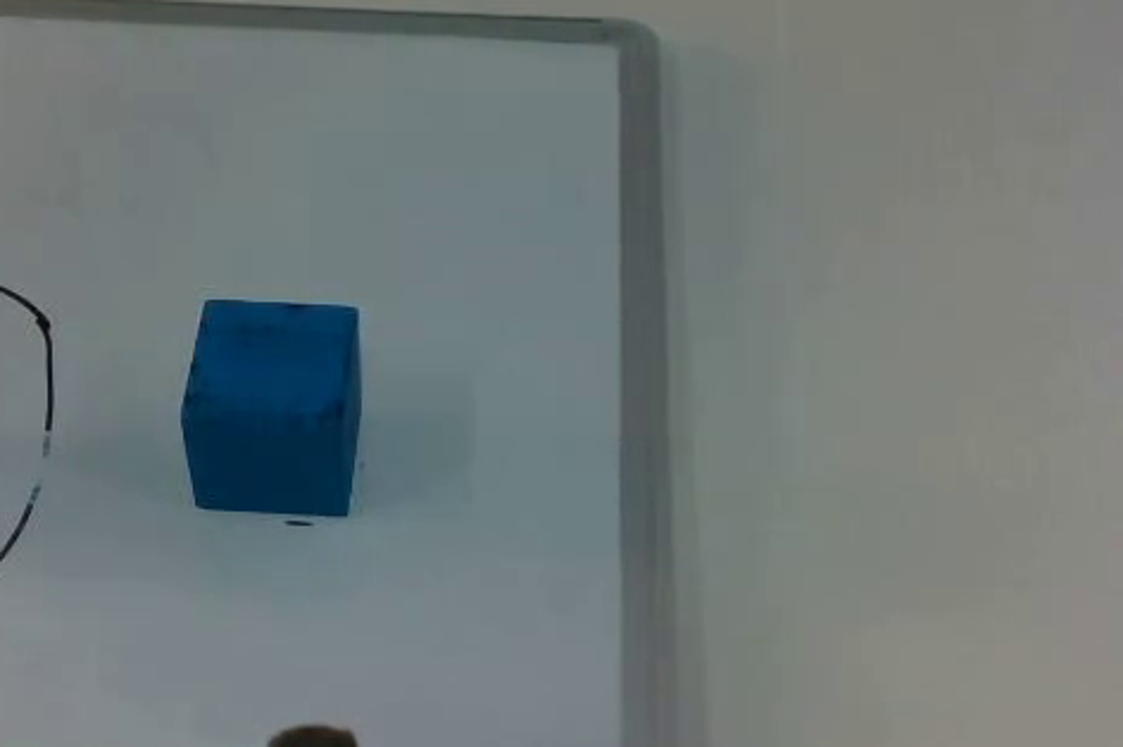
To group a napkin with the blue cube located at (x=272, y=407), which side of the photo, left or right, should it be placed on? left
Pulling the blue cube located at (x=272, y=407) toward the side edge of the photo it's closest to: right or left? left
